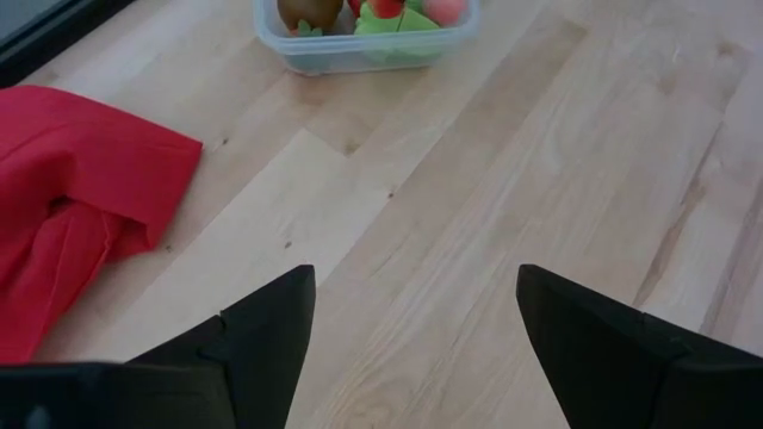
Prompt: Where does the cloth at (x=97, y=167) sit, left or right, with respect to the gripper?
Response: left

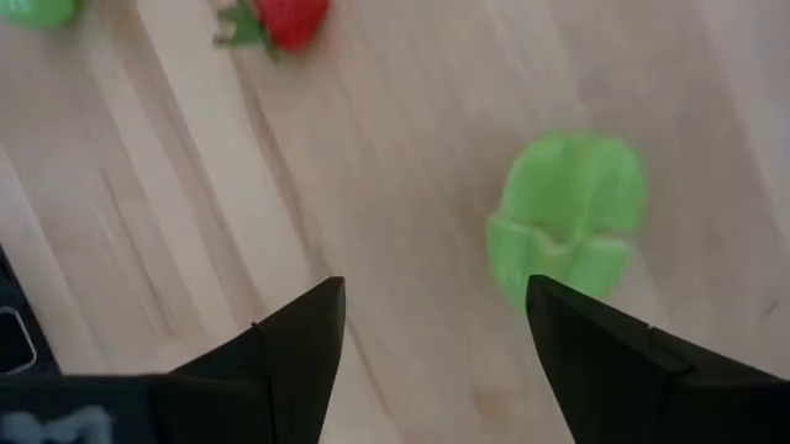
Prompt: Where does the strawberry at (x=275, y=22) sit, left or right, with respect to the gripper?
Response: left

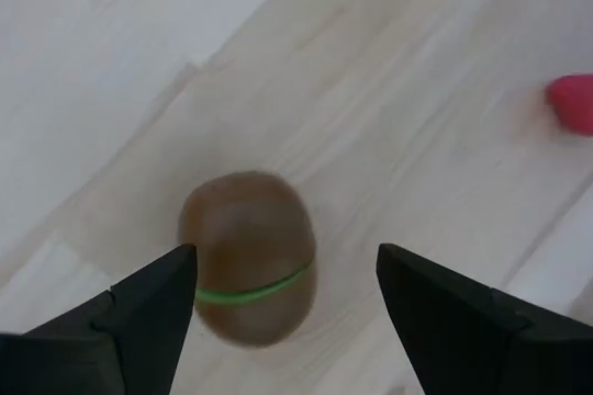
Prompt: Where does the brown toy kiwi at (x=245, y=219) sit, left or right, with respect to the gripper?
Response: left

